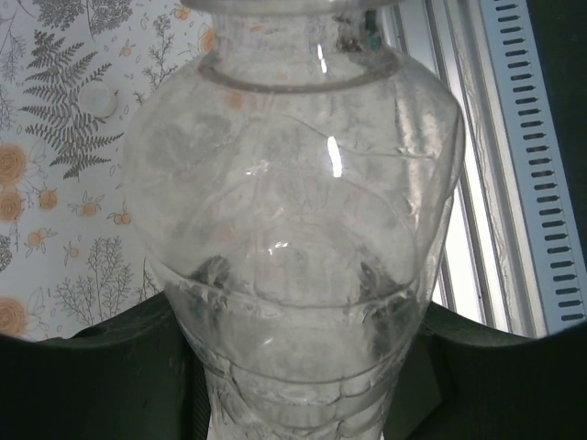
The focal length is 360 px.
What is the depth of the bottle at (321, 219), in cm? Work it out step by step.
True span ≈ 28.7 cm
Edge pixels: (133, 219), (448, 219)
Span in pixels = 448 - 133 = 315 px
Depth = focal length · true span / span in pixels = 360 · 28.7 / 315 = 32.8 cm
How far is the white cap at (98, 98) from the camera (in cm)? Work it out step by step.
True span ≈ 3.2 cm
Edge pixels: (90, 114), (105, 85)
Span in pixels = √((105 - 90)² + (114 - 85)²) = 33 px
Depth = focal length · true span / span in pixels = 360 · 3.2 / 33 = 34.9 cm
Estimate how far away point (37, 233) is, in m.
0.335
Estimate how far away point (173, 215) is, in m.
0.328
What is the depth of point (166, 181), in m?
0.333
